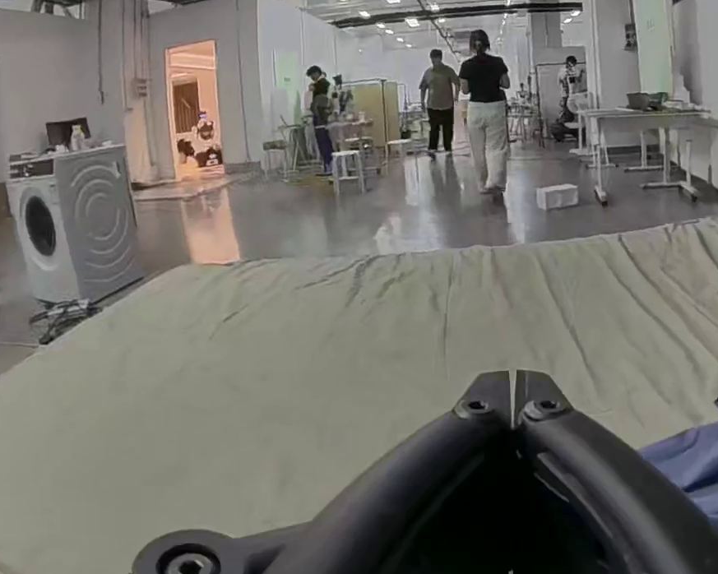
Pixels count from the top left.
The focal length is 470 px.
### Which of the surface at 687,10 and the surface at 509,260 is at the front, depth-wise?
That would be the surface at 509,260.

### Say which is more distant from the camera: the surface at 214,126 or the surface at 155,418.
The surface at 214,126, by depth.

### i need the depth for the surface at 615,73
I'd say 4995 millimetres.

### Please report the distance between the lens and the surface at 693,472.
397 millimetres, roughly.

### What's the as-the-crow-flies distance from the surface at 693,472 to the surface at 214,126?
The distance is about 8165 millimetres.

### I'm wondering how far the surface at 595,269 is from the surface at 615,73.
That's roughly 5584 millimetres.

### From where this photo was taken, how far away is the surface at 595,269?
Looks like 979 millimetres.

### How far are the surface at 687,10 and the surface at 509,260 from each other?
I'd say 3749 millimetres.

